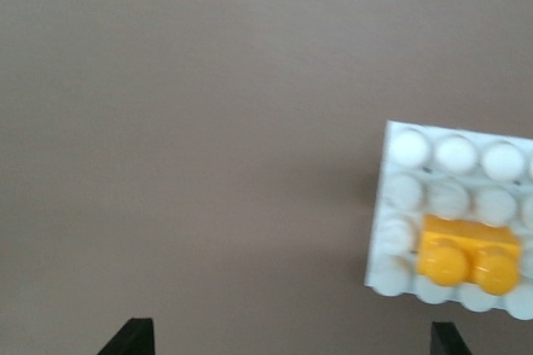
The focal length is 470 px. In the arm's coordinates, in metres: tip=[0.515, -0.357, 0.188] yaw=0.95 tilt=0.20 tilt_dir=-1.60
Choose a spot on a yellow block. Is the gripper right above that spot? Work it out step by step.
Yellow block: at (471, 251)
Spot straight below the gripper: (353, 185)
Gap right in the picture: about 0.082 m
Gap up in the picture: about -0.029 m
Picture right, in the arm's axes = (cos(yaw), sin(yaw)) = (cos(0.95), sin(0.95)) = (0.582, 0.813)
Picture up, in the arm's axes = (-sin(yaw), cos(yaw)) = (-0.813, 0.582)
Move = gap right * picture right + gap up * picture up = 0.082 * (0.582, 0.813) + (-0.029) * (-0.813, 0.582) = (0.071, 0.050) m
Goal = tip + move = (0.515, -0.357) + (0.071, 0.050) = (0.586, -0.307) m
Distance to move = sqrt(0.071^2 + 0.050^2) = 0.087 m
Lined up (within 0.02 m)? 0.087 >= 0.02, so no
